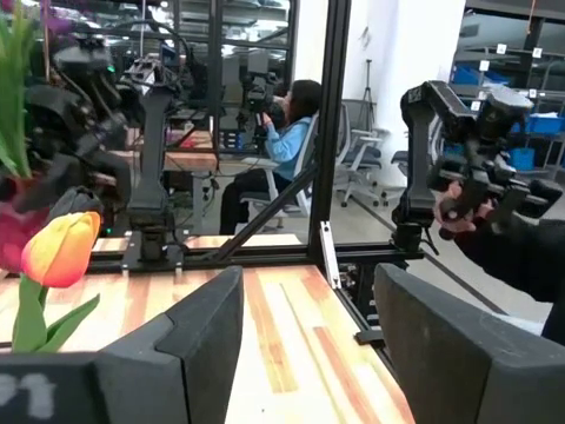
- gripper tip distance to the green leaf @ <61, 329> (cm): 22.0
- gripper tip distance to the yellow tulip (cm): 16.0
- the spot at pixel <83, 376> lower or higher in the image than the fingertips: lower
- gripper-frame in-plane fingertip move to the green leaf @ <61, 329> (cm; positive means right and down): -15.6, 10.3
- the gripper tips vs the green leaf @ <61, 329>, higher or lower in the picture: higher
